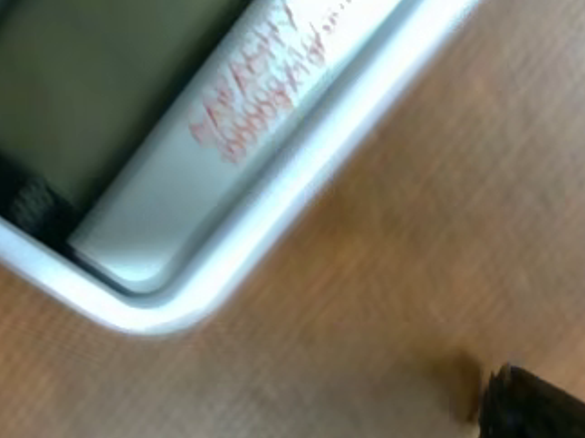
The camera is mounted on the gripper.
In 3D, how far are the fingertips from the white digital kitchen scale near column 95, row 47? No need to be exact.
I'd put it at 0.06 metres.
